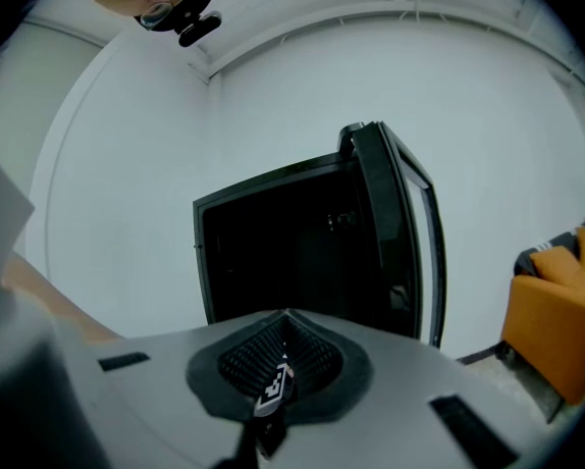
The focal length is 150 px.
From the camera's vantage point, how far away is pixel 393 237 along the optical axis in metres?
0.16

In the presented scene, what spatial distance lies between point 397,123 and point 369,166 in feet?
2.83

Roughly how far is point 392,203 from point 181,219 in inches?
40.95

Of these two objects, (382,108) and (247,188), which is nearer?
(247,188)

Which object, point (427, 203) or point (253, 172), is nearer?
point (427, 203)

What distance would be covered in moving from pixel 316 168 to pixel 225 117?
1.25 m

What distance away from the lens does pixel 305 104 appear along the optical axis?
2.606 feet

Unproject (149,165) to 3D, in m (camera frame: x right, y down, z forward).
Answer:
(-0.820, -0.392, 0.636)

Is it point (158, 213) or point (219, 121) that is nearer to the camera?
point (158, 213)

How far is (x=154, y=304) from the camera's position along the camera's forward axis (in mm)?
592

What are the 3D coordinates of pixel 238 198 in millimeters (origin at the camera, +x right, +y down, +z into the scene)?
(-102, -69, 279)

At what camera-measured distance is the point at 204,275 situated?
30.7 cm

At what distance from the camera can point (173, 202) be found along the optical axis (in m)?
0.78

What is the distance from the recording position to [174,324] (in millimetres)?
663

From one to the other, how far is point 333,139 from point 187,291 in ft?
3.99

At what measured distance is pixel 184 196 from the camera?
853mm

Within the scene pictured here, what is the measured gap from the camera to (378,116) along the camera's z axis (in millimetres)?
672

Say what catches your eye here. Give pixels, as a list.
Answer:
- fridge (276,251)
